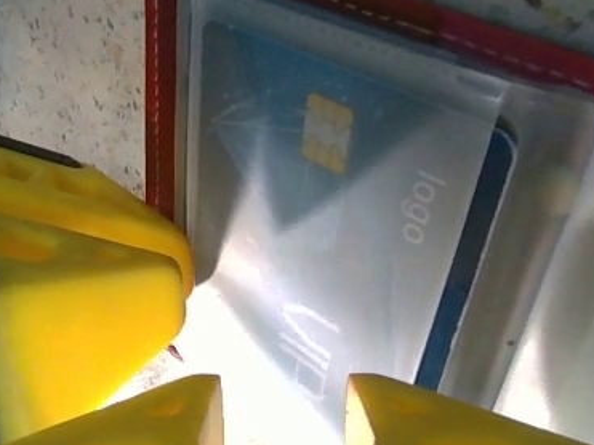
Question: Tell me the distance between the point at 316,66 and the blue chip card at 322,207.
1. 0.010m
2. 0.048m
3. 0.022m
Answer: 3

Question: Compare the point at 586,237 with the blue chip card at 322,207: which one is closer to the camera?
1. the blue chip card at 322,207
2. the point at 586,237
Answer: 2

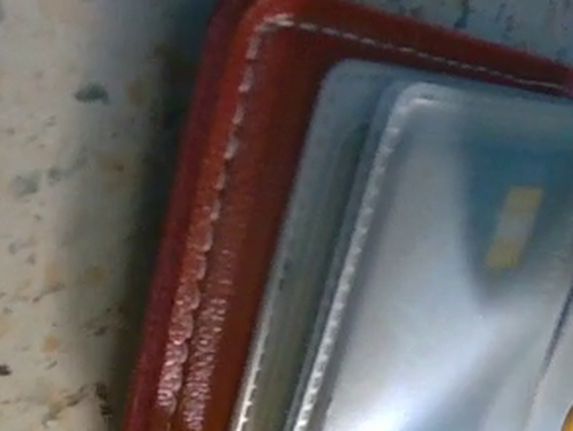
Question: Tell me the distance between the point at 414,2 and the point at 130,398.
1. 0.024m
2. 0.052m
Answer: 2

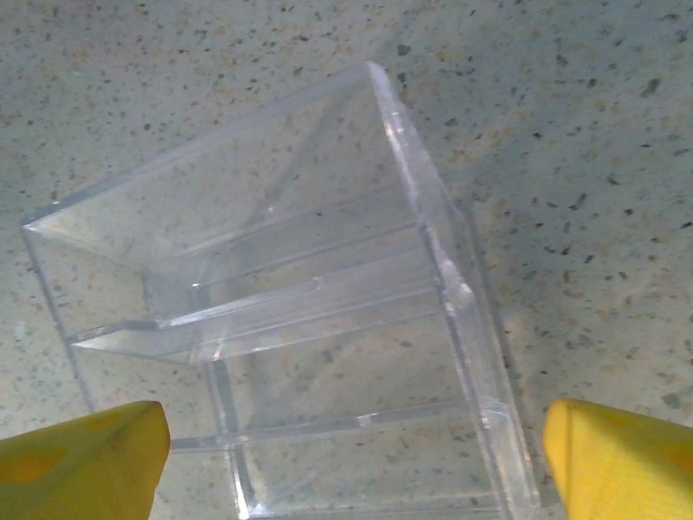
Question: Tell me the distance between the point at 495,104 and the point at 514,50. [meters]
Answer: 0.017m

